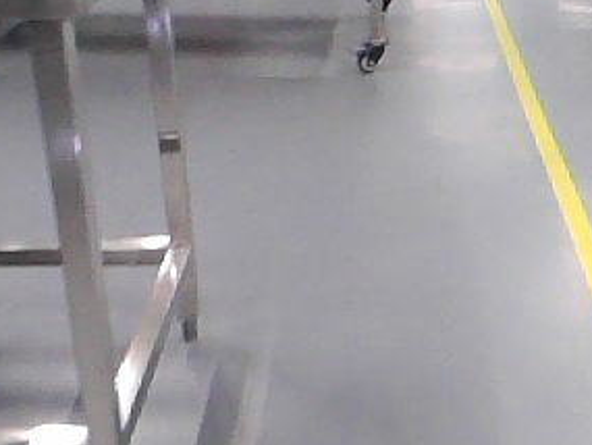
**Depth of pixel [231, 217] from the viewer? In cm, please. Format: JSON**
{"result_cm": 240.2}

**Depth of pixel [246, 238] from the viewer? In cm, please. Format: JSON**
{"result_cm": 230.7}

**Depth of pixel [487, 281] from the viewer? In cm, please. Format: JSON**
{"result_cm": 209.4}

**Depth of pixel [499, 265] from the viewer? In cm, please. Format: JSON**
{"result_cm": 216.1}

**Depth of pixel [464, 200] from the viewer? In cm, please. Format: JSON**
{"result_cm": 246.2}

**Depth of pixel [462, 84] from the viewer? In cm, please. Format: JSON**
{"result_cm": 328.5}

